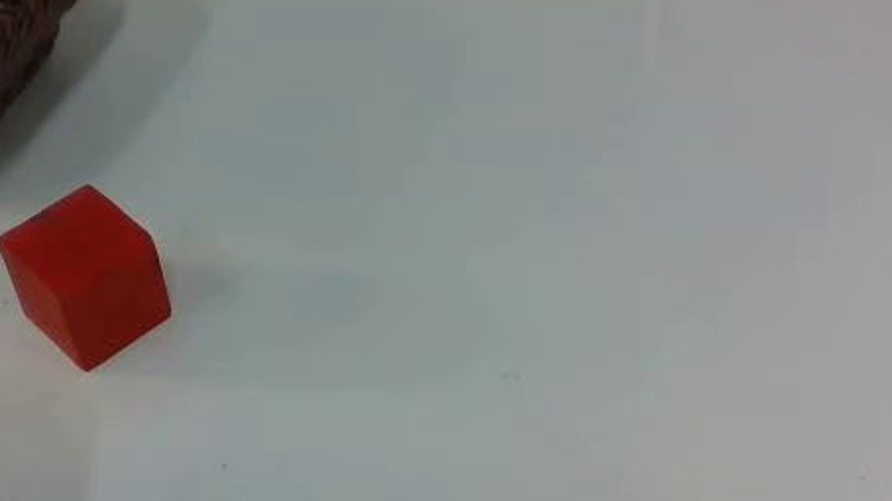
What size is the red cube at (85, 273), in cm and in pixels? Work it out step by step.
Physical span ≈ 6.5 cm
Edges: (48, 209), (127, 343)
Span in the image = √((127 − 48)² + (343 − 209)²) = 156 px
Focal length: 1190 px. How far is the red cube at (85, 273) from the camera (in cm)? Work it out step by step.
Distance = focal length × physical span / span in the image = 1190 × 6.5 / 156 = 49.6 cm
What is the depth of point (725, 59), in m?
0.613
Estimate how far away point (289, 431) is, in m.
0.482
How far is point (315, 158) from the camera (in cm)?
59.0
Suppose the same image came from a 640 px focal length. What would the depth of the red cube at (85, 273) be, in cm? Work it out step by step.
Distance = focal length × physical span / span in the image = 640 × 6.5 / 156 = 26.7 cm
